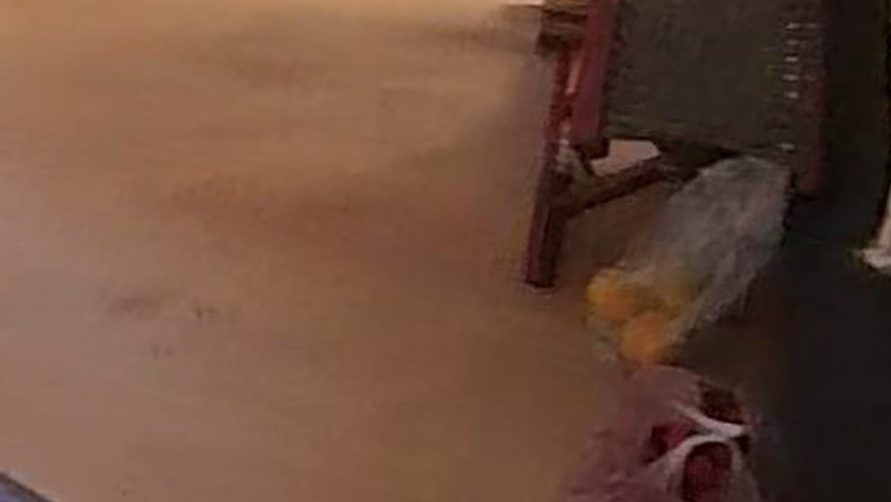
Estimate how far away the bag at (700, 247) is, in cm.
124.4
